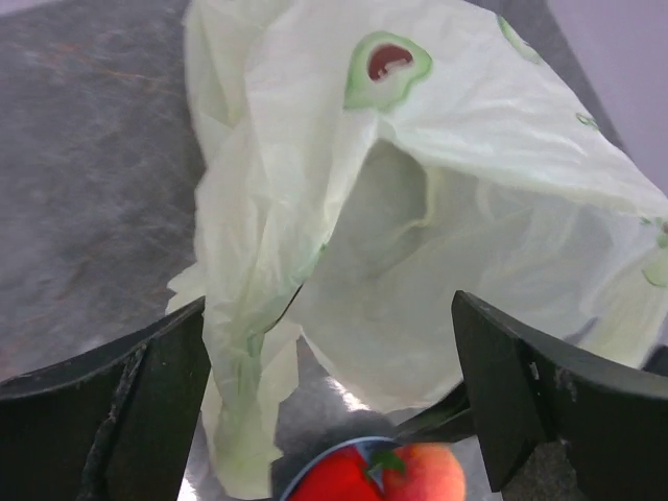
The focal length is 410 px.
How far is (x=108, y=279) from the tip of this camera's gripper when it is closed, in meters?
0.282

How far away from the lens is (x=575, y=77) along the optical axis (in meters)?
0.648

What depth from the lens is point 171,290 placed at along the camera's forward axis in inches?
14.52

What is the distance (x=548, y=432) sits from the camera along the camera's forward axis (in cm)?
8.2

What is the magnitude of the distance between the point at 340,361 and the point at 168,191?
0.754 ft

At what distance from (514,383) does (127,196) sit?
36.3cm

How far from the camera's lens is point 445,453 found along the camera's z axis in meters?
0.367

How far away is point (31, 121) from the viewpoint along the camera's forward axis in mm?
343

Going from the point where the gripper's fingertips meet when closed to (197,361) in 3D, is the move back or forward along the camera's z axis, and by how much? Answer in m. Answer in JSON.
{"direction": "back", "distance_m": 0.021}

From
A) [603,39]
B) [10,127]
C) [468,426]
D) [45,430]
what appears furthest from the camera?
[603,39]

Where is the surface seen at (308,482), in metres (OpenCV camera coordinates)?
(-0.026, 0.193, 0.340)

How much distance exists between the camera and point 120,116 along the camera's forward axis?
372 millimetres

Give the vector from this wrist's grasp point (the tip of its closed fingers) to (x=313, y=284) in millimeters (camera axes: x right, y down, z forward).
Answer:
(-25, 14, 259)

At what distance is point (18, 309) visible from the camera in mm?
322

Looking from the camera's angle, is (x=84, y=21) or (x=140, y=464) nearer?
(x=140, y=464)

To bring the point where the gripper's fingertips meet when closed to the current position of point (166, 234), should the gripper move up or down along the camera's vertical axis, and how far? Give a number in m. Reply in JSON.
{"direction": "up", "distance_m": 0.035}

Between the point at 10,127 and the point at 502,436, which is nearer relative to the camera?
the point at 502,436

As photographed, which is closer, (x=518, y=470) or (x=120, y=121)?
(x=518, y=470)

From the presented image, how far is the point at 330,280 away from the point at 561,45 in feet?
1.835

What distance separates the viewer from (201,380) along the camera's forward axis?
5.17 inches

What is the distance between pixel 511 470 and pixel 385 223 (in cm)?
33.4

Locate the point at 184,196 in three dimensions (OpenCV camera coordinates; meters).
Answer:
(-0.147, -0.052, 0.385)

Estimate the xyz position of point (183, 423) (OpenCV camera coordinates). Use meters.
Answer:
(-0.045, 0.049, 0.116)

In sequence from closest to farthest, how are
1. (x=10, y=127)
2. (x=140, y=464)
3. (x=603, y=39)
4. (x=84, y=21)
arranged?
(x=140, y=464), (x=10, y=127), (x=84, y=21), (x=603, y=39)

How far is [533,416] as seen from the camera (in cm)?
8.8

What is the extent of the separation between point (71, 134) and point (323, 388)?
33.0 centimetres

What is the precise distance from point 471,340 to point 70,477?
4.26 inches
